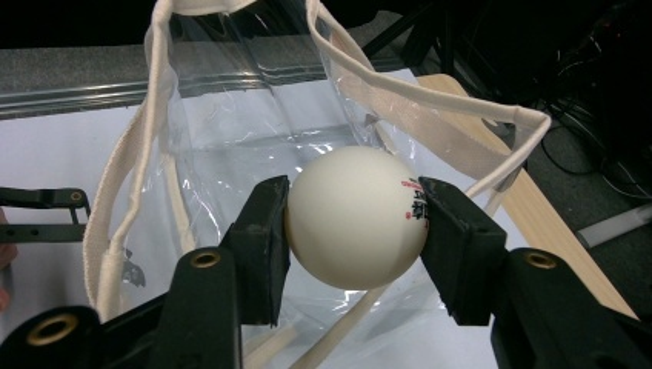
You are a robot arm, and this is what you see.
Does a 2 cm opening suffice to grasp the white ping-pong ball across its width? Format: JSON
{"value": false}
Out of the white ping-pong ball and the bag, which is closer in? Format: JSON
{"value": "white ping-pong ball"}
